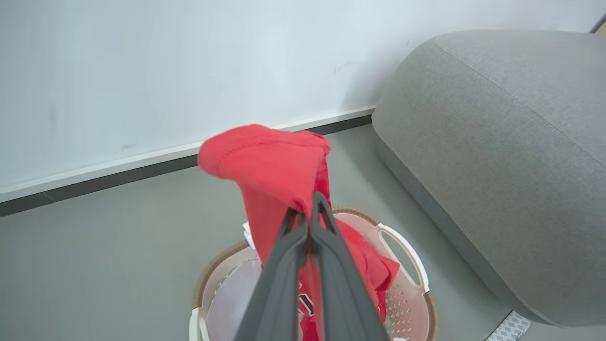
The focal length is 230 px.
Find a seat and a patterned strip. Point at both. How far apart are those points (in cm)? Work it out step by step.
Seat: at (497, 142), depth ≈ 35.9 cm
Patterned strip: at (509, 327), depth ≈ 44.6 cm
Gap in the image plane ≈ 38.2 cm
Depth gap = 44.6 - 35.9 = 8.7 cm
Distance = sqrt(gap in the image plane^2 + depth gap^2) = sqrt(38.2^2 + 8.7^2) = 39.2 cm
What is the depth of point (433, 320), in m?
0.302
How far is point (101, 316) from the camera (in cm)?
37.4
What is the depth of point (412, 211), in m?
0.597
